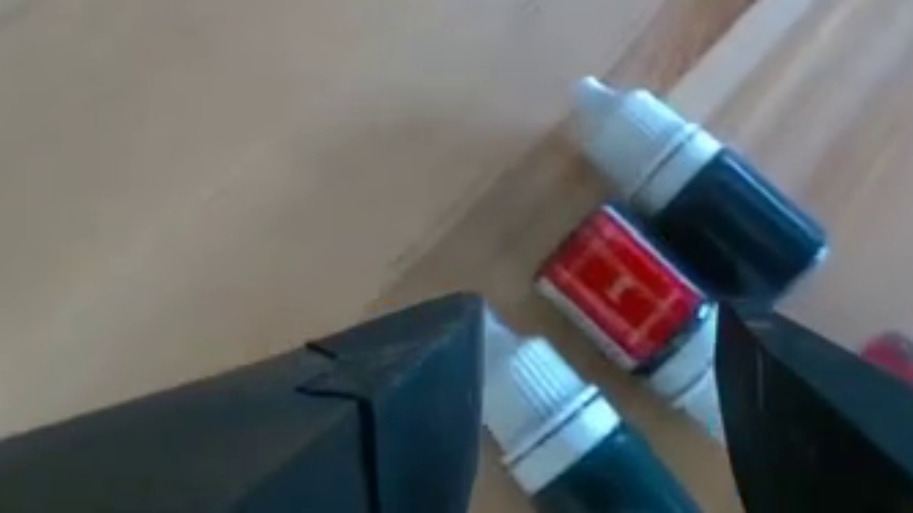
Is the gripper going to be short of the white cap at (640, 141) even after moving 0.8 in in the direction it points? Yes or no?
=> yes
